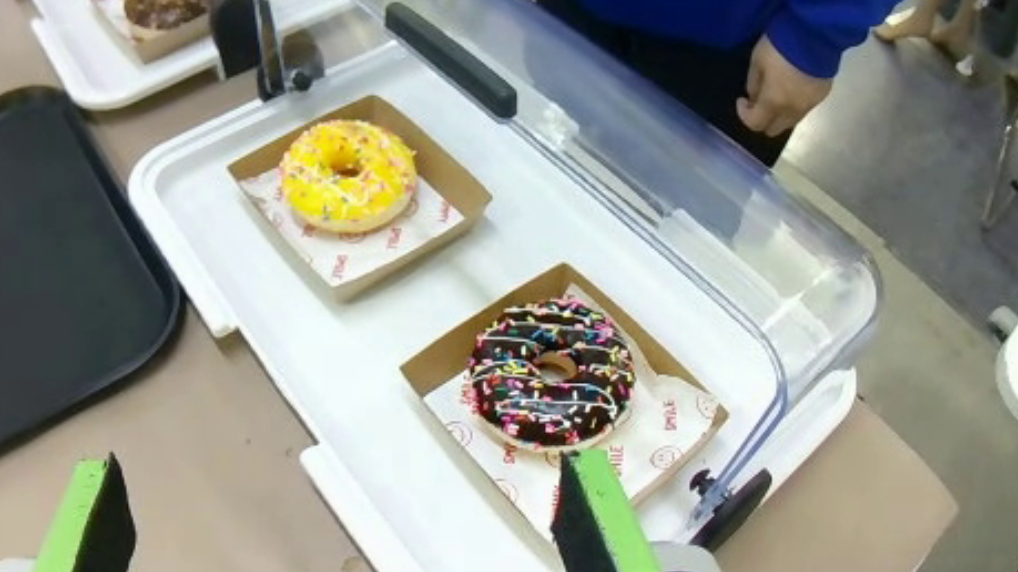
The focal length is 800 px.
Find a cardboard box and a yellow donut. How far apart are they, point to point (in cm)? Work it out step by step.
Cardboard box: at (440, 169), depth ≈ 56.4 cm
Yellow donut: at (351, 174), depth ≈ 55.9 cm
Gap across the image ≈ 6.2 cm
Depth gap = 56.4 - 55.9 = 0.5 cm
Distance = √(gap across the image² + depth gap²) = √(6.2² + 0.5²) = 6.2 cm
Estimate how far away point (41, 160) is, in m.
0.625
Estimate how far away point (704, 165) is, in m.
0.347
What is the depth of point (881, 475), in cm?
41.0
